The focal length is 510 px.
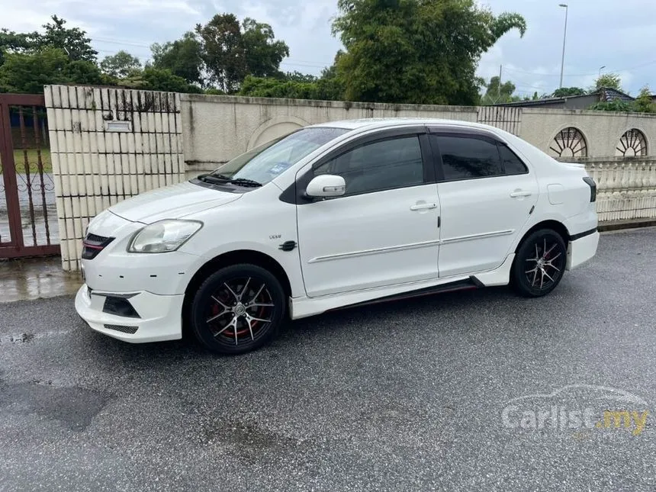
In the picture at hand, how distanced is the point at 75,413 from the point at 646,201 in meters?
10.0

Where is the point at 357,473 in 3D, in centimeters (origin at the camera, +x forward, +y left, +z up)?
(255, -15, -115)

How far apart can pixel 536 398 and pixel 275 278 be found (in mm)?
1981

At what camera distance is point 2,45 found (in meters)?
52.6

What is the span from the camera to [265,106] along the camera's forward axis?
7.30 metres

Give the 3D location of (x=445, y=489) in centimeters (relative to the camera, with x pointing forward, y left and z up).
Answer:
(243, -56, -117)

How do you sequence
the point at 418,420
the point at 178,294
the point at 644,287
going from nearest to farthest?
1. the point at 418,420
2. the point at 178,294
3. the point at 644,287

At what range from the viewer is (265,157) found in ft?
15.0

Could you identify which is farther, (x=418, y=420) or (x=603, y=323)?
(x=603, y=323)

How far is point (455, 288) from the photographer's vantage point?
4590 mm

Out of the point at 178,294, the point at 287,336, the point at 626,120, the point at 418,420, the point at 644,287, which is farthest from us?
the point at 626,120

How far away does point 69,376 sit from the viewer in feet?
11.6

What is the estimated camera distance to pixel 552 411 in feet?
10.2

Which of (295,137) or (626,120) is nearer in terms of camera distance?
(295,137)

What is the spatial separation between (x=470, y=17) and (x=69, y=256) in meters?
18.6

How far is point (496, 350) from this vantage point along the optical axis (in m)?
3.98

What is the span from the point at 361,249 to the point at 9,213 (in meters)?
4.46

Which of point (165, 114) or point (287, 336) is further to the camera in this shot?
point (165, 114)

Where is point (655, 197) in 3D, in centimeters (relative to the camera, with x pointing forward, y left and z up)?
(959, -622, 93)

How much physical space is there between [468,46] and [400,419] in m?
20.0

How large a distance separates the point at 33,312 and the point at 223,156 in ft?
10.8

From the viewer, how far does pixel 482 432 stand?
114 inches

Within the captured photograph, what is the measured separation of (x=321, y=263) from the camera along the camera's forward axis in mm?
3969
